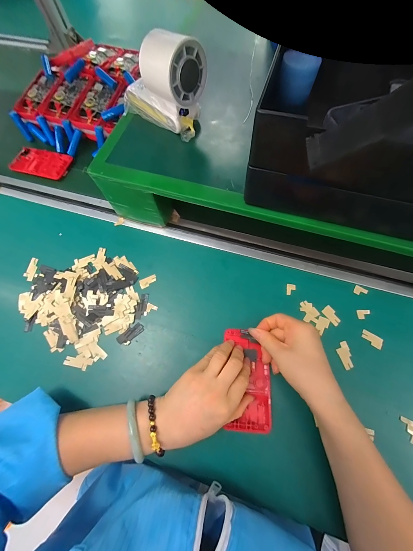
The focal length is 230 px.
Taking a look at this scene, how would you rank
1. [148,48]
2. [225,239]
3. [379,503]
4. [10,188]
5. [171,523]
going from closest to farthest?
[171,523], [379,503], [148,48], [225,239], [10,188]

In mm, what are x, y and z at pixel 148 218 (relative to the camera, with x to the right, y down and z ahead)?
(-96, -94, 378)

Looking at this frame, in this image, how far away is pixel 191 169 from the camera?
341 millimetres

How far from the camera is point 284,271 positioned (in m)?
0.357

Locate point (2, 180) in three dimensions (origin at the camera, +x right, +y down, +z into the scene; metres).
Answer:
(-0.406, -0.188, 0.452)

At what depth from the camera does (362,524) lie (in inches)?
8.89

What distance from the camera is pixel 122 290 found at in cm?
35.8

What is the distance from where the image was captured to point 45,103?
44.4 cm

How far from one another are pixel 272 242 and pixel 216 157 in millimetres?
160

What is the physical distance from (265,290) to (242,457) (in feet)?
0.726

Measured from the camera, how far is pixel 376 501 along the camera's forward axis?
220 millimetres

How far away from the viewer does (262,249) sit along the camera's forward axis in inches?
14.74

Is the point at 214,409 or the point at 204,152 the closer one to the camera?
the point at 214,409

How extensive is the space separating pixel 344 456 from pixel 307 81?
375 mm

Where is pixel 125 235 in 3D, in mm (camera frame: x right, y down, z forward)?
(-140, -69, 393)

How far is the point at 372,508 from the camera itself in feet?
0.730

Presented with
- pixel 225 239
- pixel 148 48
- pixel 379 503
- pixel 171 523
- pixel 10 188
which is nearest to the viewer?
pixel 171 523

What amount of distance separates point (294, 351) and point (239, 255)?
0.166 m

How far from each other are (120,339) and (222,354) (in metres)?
0.157

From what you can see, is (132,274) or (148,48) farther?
(132,274)

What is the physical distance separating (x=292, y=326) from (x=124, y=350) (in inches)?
9.26

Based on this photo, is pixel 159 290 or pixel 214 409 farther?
pixel 159 290

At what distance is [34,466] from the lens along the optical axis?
0.756ft
